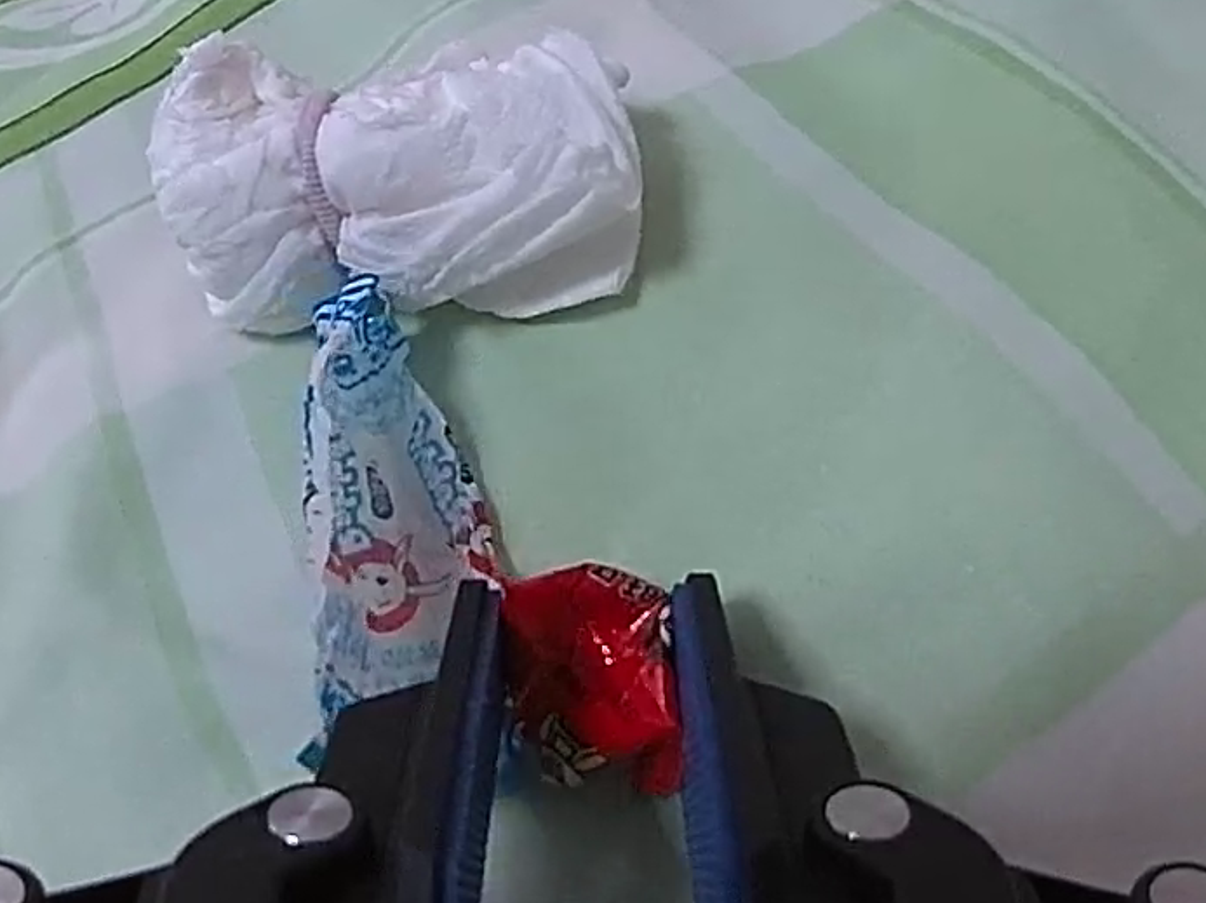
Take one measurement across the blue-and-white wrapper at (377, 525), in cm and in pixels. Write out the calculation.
True size ≈ 2.5 cm
Opposite edges: (305, 525), (495, 526)
Size in the image = √((495 − 305)² + (526 − 525)²) = 190 px
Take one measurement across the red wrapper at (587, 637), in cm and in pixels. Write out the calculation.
True size ≈ 2.4 cm
Opposite edges: (582, 564), (598, 769)
Size in the image = √((598 − 582)² + (769 − 564)²) = 206 px
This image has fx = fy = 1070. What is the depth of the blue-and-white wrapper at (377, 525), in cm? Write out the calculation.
Depth = focal length × true size ÷ size in the image = 1070 × 2.5 ÷ 190 = 14.1 cm
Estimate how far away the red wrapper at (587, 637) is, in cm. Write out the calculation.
Depth = focal length × true size ÷ size in the image = 1070 × 2.4 ÷ 206 = 12.5 cm
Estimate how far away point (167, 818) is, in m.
0.125
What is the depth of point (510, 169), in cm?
15.3
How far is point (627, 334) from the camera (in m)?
0.159
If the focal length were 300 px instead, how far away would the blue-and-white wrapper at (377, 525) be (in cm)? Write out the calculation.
Depth = focal length × true size ÷ size in the image = 300 × 2.5 ÷ 190 = 3.9 cm
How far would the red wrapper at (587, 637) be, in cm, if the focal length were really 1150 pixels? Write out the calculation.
Depth = focal length × true size ÷ size in the image = 1150 × 2.4 ÷ 206 = 13.4 cm
